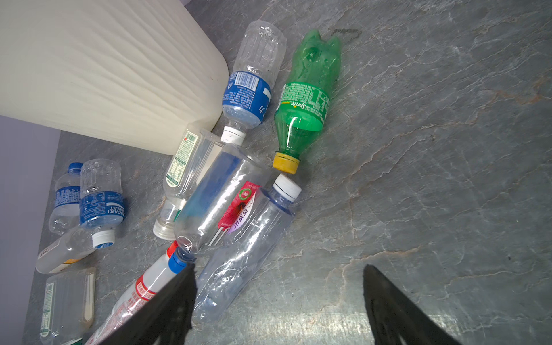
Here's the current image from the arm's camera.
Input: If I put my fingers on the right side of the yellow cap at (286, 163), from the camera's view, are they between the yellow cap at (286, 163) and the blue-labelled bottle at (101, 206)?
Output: no
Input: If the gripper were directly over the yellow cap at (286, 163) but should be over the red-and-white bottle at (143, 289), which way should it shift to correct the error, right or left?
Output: left
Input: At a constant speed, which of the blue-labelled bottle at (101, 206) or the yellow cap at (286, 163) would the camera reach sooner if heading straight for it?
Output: the yellow cap
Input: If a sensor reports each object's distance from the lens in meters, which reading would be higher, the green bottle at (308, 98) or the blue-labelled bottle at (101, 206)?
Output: the blue-labelled bottle
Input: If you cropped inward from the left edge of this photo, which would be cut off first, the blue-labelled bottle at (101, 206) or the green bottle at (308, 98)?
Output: the blue-labelled bottle
